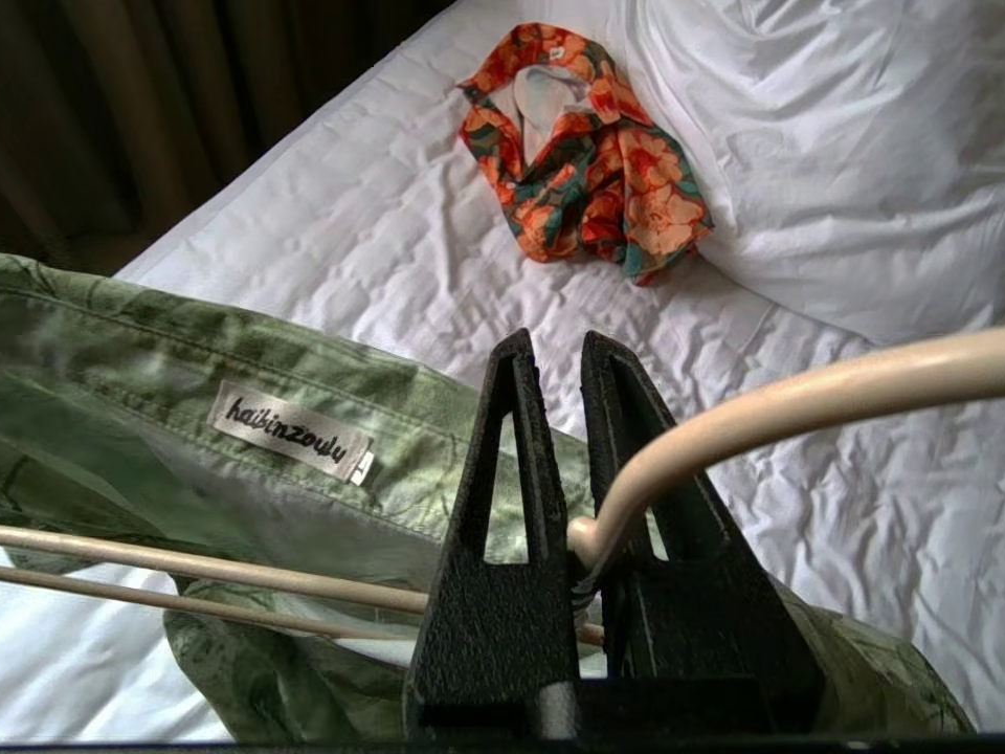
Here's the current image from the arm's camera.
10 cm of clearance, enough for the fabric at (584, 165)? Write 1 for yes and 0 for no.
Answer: 0
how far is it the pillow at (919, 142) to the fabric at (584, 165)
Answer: 36.4 cm
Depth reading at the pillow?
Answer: 71.2 cm
